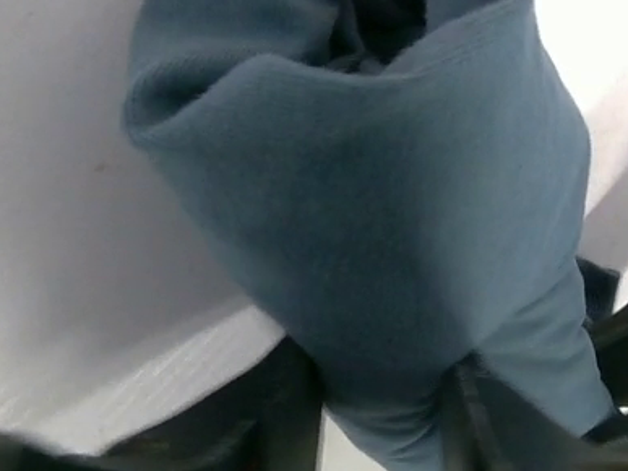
1. Please estimate the fingertips' distance from the fabric near (349, 99).
A) 11.6cm
B) 2.6cm
C) 4.3cm
D) 7.1cm
D)
